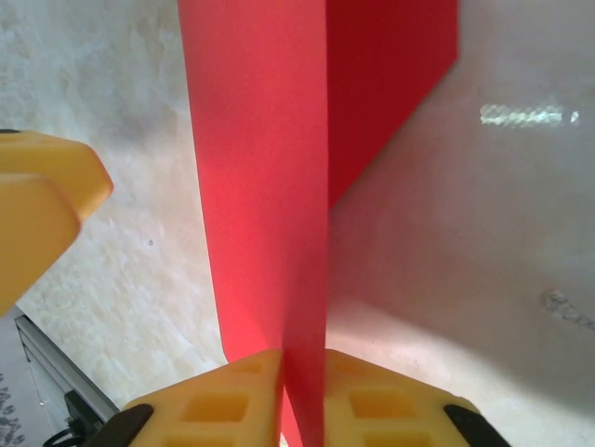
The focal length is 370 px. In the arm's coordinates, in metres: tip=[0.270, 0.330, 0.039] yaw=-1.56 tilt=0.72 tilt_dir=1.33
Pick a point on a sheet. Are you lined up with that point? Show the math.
Sheet: at (260, 186)
Going straight down, the gripper lands at: (300, 365)
Gap right in the picture ≈ -0.016 m
Gap up in the picture ≈ 0.044 m
Picture right, in the arm's axes = (cos(yaw), sin(yaw)) = (cos(-1.56), sin(-1.56)) = (0.011, -1.000)
Picture up, in the arm's axes = (-sin(yaw), cos(yaw)) = (1.000, 0.011)
Move = gap right × picture right + gap up × picture up = -0.016 × (0.011, -1.000) + 0.044 × (1.000, 0.011) = (0.044, 0.016) m
New position = tip + move = (0.270, 0.330) + (0.044, 0.016) = (0.314, 0.346) m
Length of the move = √(0.044² + 0.016²) = 0.047 m
Lined up (within 0.02 m)? 0.047 ≥ 0.02, so no
